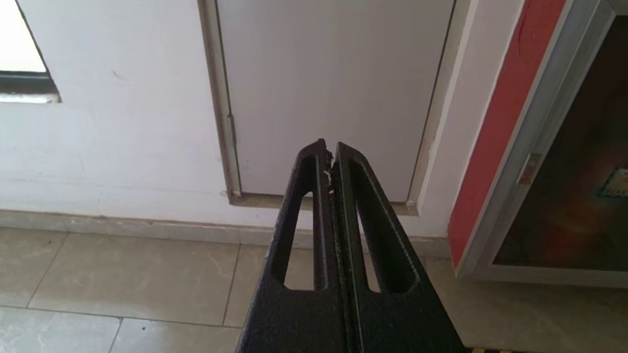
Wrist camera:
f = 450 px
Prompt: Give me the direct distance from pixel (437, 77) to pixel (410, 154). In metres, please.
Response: Estimated: 0.233 metres.

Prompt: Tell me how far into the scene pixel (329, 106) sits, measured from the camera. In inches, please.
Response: That's 43.0 inches.

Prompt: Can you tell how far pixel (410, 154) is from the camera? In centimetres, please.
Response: It's 118.6 centimetres away.

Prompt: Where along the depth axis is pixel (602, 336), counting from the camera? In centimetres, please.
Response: About 122.6 centimetres from the camera.

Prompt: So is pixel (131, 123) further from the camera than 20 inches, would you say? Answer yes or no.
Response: Yes.

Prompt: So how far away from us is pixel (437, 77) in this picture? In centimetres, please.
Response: About 102.6 centimetres from the camera.

